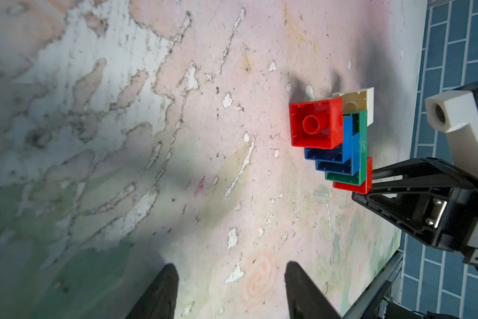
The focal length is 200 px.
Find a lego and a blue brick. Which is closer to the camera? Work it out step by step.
Lego: pixel (315, 117), depth ≈ 14.0 cm
Blue brick: pixel (460, 6), depth ≈ 58.1 cm
Depths: 14.0 < 58.1
Closer: lego
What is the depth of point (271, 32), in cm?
13.5
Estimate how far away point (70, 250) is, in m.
0.072
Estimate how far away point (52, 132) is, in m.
0.067
